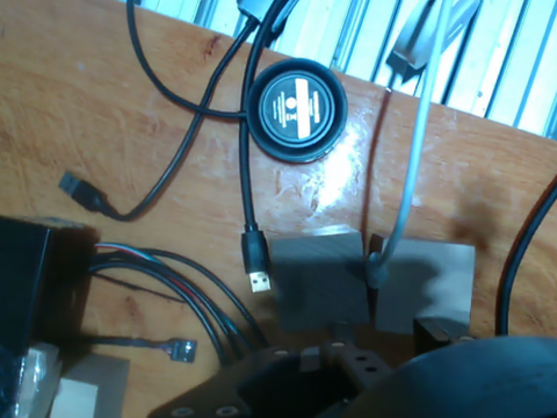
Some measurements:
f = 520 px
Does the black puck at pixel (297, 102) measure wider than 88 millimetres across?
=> no
